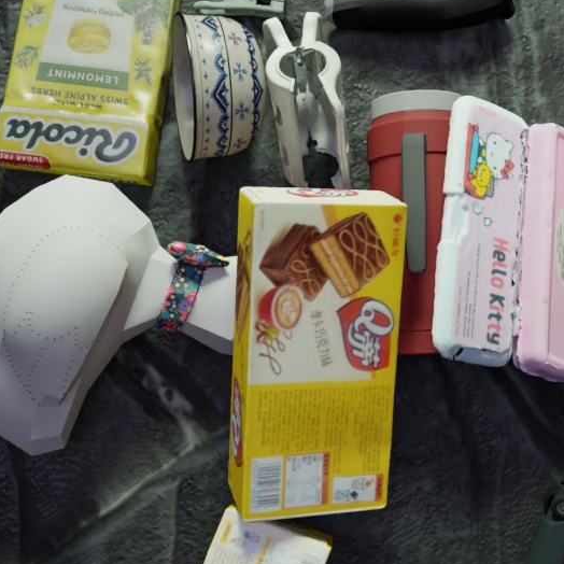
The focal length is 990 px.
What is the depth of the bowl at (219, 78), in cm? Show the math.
Opposite edges: (216, 16), (216, 157)
Physical size across the view ≈ 11.0 cm
Apparent size = 157 - 16 = 141 px
Depth = focal length × physical size / apparent size = 990 × 11.0 / 141 = 77.2 cm
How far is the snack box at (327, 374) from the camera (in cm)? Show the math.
Opposite edges: (323, 187), (308, 516)
Physical size across the view ≈ 23.6 cm
Apparent size = √((323 - 308)² + (516 - 187)²) = 329 px
Depth = focal length × physical size / apparent size = 990 × 23.6 / 329 = 71.0 cm
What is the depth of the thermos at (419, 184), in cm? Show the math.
Opposite edges: (422, 90), (399, 353)
Physical size across the view ≈ 20.2 cm
Apparent size = √((422 - 399)² + (353 - 90)²) = 264 px
Depth = focal length × physical size / apparent size = 990 × 20.2 / 264 = 75.8 cm
